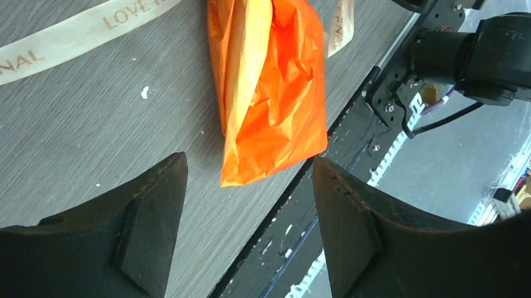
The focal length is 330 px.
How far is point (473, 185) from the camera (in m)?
0.622
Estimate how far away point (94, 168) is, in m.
0.254
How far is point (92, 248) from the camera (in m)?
0.063
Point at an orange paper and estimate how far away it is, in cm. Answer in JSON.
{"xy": [263, 20], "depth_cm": 22.4}
